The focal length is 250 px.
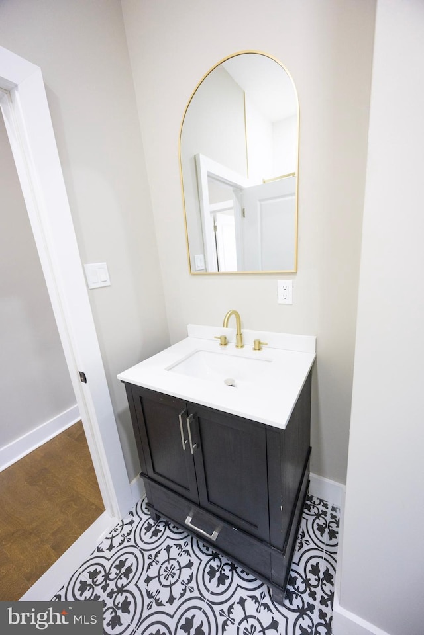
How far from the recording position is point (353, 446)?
0.75 metres

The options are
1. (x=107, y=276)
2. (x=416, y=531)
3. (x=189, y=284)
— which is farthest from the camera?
(x=189, y=284)

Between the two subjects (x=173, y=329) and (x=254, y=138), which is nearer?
(x=254, y=138)

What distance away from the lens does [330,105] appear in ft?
3.13

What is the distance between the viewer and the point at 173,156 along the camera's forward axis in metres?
1.33

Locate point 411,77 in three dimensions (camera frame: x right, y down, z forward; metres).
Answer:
(0.40, -0.49, 0.51)

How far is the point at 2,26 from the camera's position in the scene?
2.86 feet

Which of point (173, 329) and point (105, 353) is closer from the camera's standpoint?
point (105, 353)

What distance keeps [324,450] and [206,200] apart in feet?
4.79

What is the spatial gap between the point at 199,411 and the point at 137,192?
46.5 inches

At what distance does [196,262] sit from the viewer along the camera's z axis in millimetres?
1423

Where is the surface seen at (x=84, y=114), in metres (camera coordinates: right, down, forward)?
(-0.57, -0.90, 1.12)

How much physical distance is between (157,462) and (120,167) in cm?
149

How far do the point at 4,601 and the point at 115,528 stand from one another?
1.55 ft

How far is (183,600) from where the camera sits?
1.05m

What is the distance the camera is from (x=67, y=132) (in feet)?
3.51

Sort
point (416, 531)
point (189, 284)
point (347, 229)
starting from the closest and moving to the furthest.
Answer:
1. point (416, 531)
2. point (347, 229)
3. point (189, 284)

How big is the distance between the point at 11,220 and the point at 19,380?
1.19m

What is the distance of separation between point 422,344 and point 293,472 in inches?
29.4

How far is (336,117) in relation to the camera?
96cm

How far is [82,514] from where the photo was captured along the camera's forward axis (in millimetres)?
1481

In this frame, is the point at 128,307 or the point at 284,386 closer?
the point at 284,386

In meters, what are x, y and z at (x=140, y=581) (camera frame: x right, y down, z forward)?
(-0.32, 1.18, 1.13)
